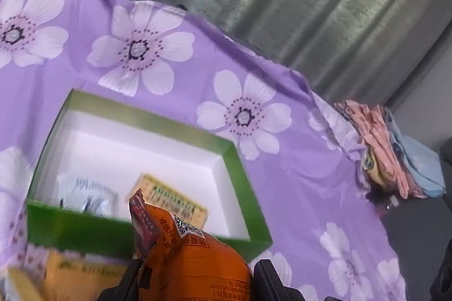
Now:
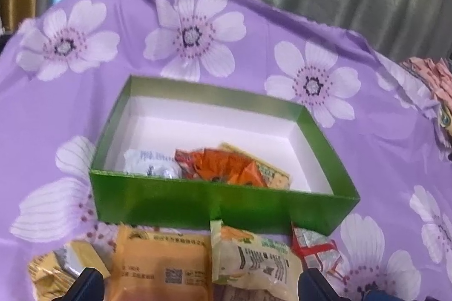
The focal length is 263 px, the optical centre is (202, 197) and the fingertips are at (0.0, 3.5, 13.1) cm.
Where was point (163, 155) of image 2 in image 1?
[98, 184]
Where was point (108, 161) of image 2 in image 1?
[43, 187]
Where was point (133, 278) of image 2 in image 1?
out of view
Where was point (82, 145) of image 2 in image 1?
[16, 157]
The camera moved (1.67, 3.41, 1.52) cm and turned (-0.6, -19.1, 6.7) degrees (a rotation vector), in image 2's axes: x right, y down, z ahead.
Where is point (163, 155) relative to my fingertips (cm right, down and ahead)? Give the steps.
Same point in image 1: (98, 184)
Lens distortion: small
Without the rotation = (98, 184) rotated by (0.6, 19.1, -6.7) degrees = (190, 189)
Disparity in y = 189 - 155 = 34 px
Pixels from centre = 189 - 197 = -8 px
Depth = (focal length · move down - pixels from centre · move ahead) / disparity = (263 · 3.41 - (-8) · 1.52) / 34 = (896.83 - (-12.16)) / 34 = 908.99 / 34 = 26.7 cm
Right of the camera = (x - centre x) · depth / focal length = (163 - 202) · 26.7 / 263 = -4.0 cm
Down from the camera = (y - centre y) · depth / focal length = (155 - 197) · 26.7 / 263 = -4.3 cm
From the fingertips = (right, down, depth) - fingertips = (-4.0, -4.3, 26.7) - (0.0, 3.5, 13.1) = (-4.0, -7.8, 13.6) cm
Would closing now pinch that exact spot? no
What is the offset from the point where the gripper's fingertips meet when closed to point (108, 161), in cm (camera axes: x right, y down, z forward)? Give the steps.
Same point in image 1: (43, 187)
Lens distortion: too large to triangulate
Estimated depth ≈ 26.1 cm
Right of the camera ≈ -9.8 cm
Down from the camera ≈ -3.7 cm
From the fingertips = (right, down, depth) - fingertips = (-9.8, -3.7, 26.1) - (0.0, 3.5, 13.1) = (-9.8, -7.2, 13.0) cm
Would closing now pinch that exact spot? no
